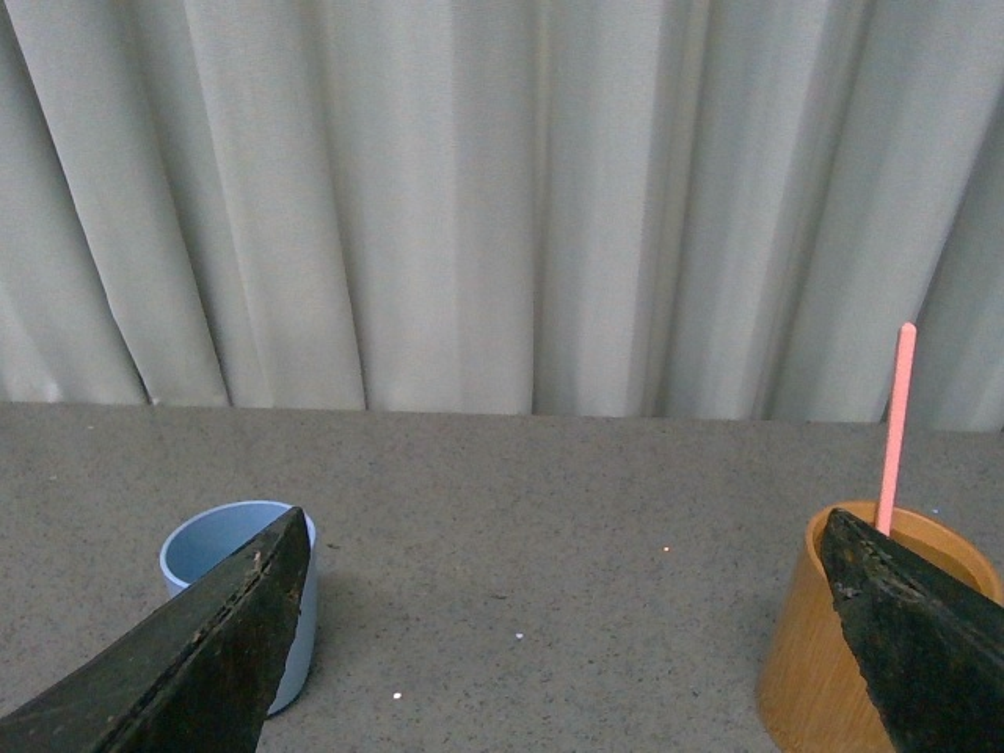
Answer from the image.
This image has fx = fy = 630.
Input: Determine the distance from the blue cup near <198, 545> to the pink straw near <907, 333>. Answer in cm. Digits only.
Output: 39.9
